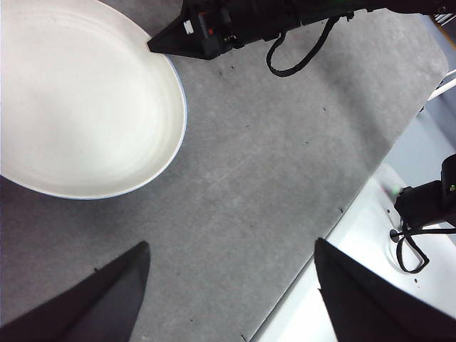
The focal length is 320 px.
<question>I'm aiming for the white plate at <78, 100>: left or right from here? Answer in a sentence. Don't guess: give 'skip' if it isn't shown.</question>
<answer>The white plate at <78, 100> is positioned to the gripper's left.</answer>
